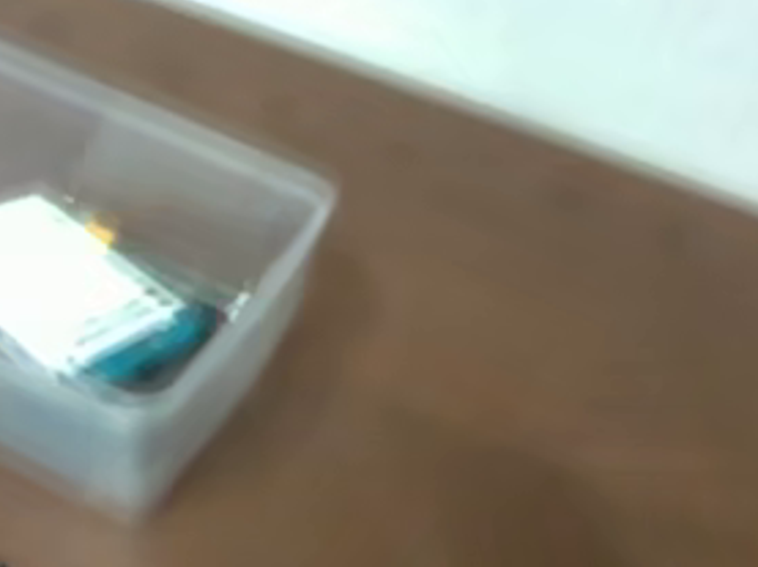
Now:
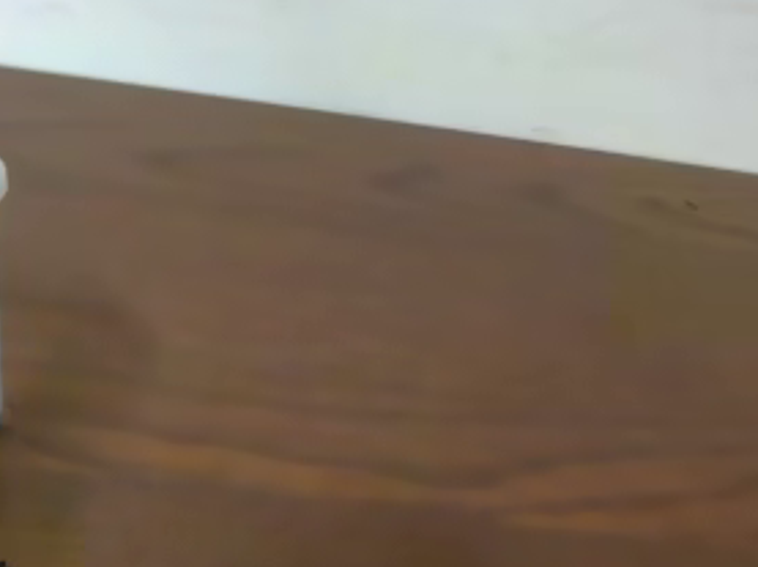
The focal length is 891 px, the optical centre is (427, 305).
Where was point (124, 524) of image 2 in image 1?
[355, 411]
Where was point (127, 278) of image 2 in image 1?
[371, 244]
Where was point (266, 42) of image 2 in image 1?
[495, 66]
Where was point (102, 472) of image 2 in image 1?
[345, 376]
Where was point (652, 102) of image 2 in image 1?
out of view
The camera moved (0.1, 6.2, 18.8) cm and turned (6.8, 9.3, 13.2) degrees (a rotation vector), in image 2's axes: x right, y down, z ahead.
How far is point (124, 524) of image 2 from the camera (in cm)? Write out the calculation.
Same point in image 1: (355, 411)
Lens distortion: small
Without the rotation = (355, 411) rotated by (-6.8, -9.3, -13.2) degrees = (244, 555)
Parallax in x = 244 − 124 = 120 px
Pixels from centre = 244 − 427 = -183 px
Depth = (focal length × move right − pixels from centre × move ahead) / parallax = (891 × 0.1 − (-183) × 18.8) / 120 = (89.1 − (-3440.4)) / 120 = 3529.5 / 120 = 29.4 cm
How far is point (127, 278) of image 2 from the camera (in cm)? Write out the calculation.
Same point in image 1: (371, 244)
Lens distortion: small
Without the rotation = (371, 244) rotated by (-6.8, -9.3, -13.2) degrees = (224, 381)
Parallax in y = 381 − 278 = 103 px
Pixels from centre = 381 − 305 = 76 px
Depth = (focal length × move down − pixels from centre × move ahead) / parallax = (891 × 6.2 − 76 × 18.8) / 103 = (5524.2 − 1428.8) / 103 = 4095.4 / 103 = 39.8 cm
